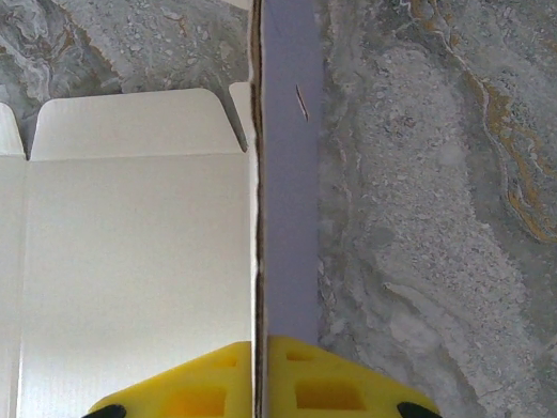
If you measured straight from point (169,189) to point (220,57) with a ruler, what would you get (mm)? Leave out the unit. 83
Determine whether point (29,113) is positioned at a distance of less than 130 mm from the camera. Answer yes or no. no
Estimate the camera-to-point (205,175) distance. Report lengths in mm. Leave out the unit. 237
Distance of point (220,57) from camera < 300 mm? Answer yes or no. yes
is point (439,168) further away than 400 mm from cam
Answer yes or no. no
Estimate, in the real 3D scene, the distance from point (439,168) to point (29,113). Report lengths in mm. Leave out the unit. 250
